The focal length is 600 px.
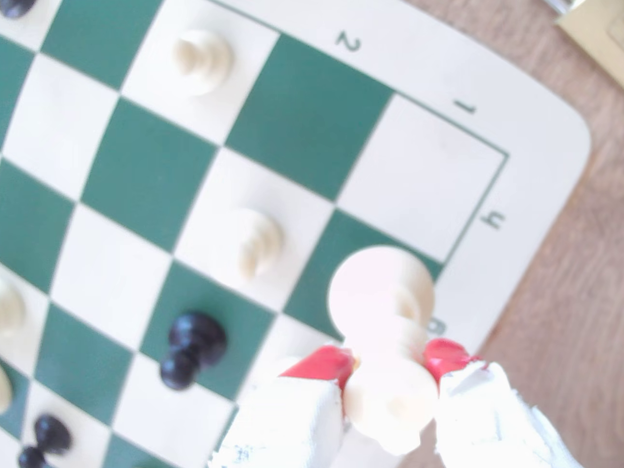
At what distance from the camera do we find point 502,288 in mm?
171

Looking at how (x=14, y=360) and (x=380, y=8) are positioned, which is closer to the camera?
(x=380, y=8)

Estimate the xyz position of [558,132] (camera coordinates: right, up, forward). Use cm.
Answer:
(7.1, 3.0, 15.8)

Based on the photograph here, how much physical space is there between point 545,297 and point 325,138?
0.270 feet

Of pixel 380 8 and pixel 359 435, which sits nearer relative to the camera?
pixel 380 8

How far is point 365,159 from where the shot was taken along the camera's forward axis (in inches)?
6.52

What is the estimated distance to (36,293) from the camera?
0.605 feet

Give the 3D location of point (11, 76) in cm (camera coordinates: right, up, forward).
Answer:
(-10.4, 5.3, 16.7)

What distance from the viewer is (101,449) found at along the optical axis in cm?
19.7

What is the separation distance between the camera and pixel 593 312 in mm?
172

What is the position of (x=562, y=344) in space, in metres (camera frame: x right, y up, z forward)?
(0.079, -0.036, 0.175)

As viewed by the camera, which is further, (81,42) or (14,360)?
(14,360)

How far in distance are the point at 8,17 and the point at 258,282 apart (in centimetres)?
12.6

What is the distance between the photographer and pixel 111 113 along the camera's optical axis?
16.8 centimetres

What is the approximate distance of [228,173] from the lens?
0.557 ft

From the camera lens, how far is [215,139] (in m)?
0.168

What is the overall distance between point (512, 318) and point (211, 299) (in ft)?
0.305

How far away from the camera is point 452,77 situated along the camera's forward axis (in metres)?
0.158

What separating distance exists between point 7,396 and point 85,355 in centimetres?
4.7

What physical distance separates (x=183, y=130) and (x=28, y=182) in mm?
60

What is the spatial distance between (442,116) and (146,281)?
102mm
